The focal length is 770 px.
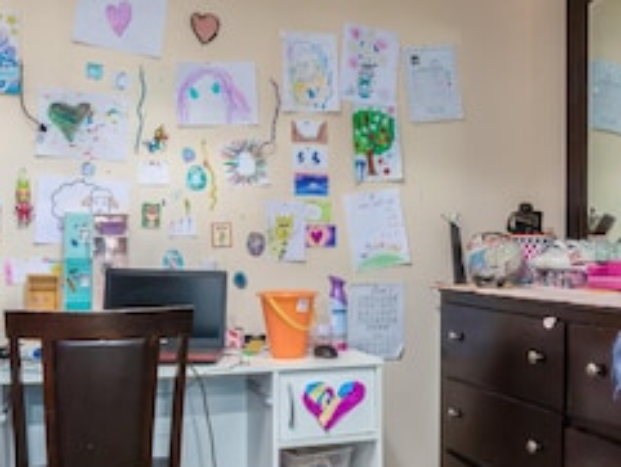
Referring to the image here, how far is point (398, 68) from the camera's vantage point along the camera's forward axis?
9.43 feet

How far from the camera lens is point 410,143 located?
9.43ft

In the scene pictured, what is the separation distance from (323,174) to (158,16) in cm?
77

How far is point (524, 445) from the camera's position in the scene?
216 centimetres

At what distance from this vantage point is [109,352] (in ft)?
6.34

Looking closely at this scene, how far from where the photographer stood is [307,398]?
7.39 feet

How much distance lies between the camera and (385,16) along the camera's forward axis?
288 centimetres

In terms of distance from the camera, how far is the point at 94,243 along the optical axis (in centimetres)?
257

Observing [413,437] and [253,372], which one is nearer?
[253,372]

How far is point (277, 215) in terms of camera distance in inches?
108

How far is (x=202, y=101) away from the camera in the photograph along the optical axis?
8.82ft

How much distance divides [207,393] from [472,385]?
895mm

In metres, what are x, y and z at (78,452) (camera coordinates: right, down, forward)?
(-0.58, 0.55, 1.94)

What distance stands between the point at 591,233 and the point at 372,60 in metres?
1.01

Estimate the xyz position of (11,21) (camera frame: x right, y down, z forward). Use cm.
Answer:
(-95, -67, 255)

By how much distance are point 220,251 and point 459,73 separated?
115 cm

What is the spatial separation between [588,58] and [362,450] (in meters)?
1.55

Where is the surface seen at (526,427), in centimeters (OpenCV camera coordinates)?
(63, 56, 215)

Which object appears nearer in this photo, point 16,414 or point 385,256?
point 16,414

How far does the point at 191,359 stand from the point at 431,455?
113cm
